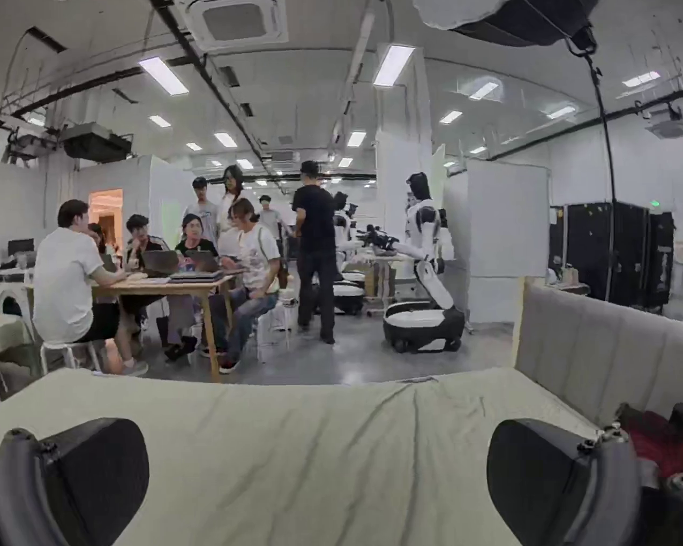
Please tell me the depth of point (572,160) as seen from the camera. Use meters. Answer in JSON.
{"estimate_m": 5.460}
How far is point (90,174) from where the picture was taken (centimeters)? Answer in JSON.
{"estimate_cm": 552.8}
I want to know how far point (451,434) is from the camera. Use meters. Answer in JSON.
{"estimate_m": 0.728}
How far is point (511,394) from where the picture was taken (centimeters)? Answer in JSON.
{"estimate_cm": 89.8}
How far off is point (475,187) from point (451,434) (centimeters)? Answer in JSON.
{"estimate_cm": 270.8}
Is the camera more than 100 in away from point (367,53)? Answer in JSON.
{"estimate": true}
